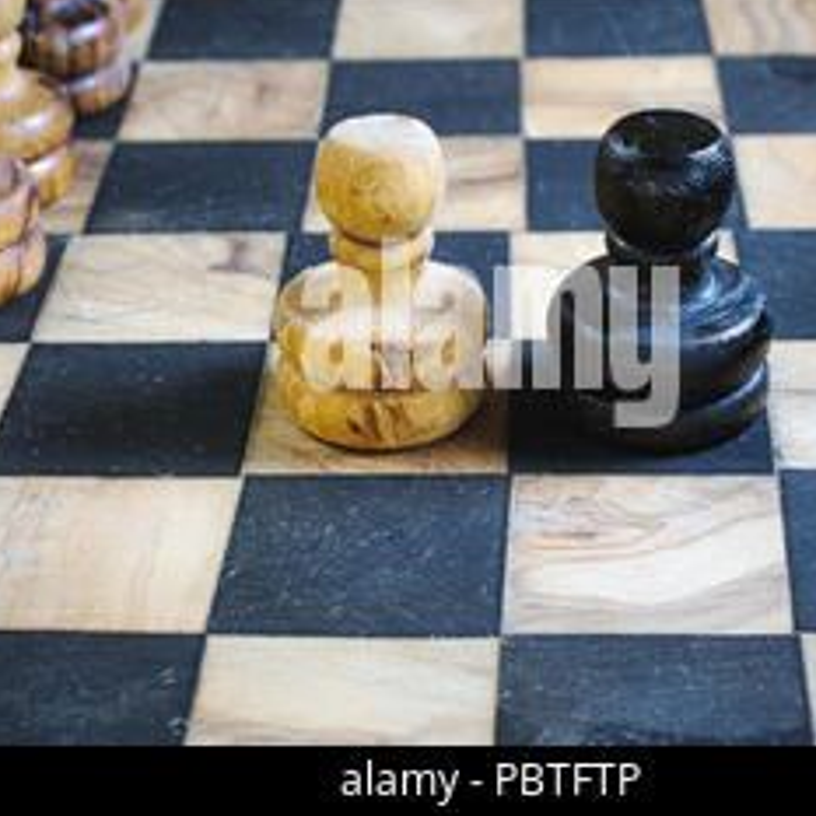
The black chess piece at [635, 281] — how wide is it in reality? Use a full sentence.
For the black chess piece at [635, 281], the width is 2.7 centimeters.
How long is the black chess piece at [635, 281], as best you can tell? Use a full sentence.
Taking its longest dimension, the black chess piece at [635, 281] measures about 4.5 centimeters.
Please tell me the depth of the black chess piece at [635, 281] as seen from the camera. Use a full sentence.
From where the picture was taken, the black chess piece at [635, 281] is about 35.1 centimeters away.
